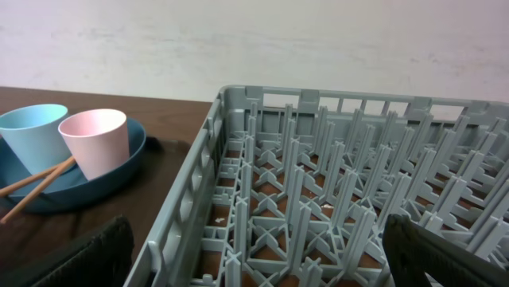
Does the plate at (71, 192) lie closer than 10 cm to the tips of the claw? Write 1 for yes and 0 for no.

0

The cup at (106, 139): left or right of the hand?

left

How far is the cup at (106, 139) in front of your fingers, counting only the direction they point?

approximately 20.9 cm

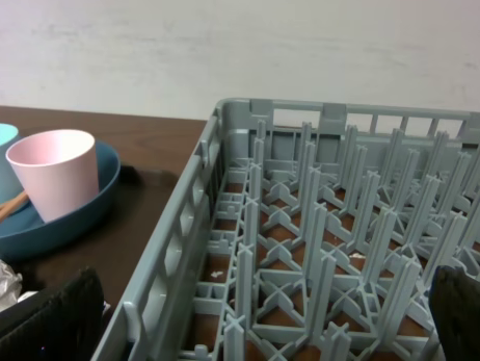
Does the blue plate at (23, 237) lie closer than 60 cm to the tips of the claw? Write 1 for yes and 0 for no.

1

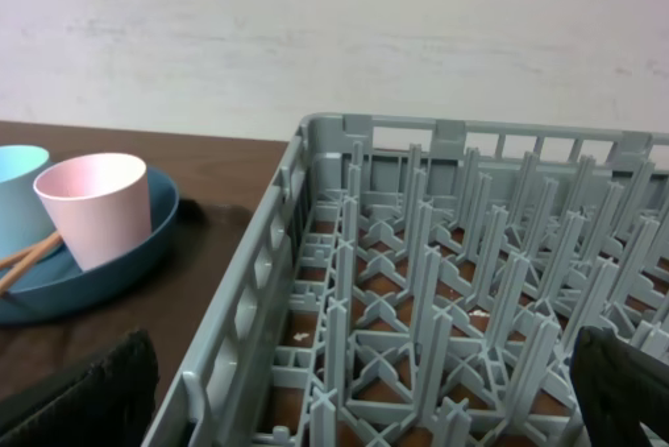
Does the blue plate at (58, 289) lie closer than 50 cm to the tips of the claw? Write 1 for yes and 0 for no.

1

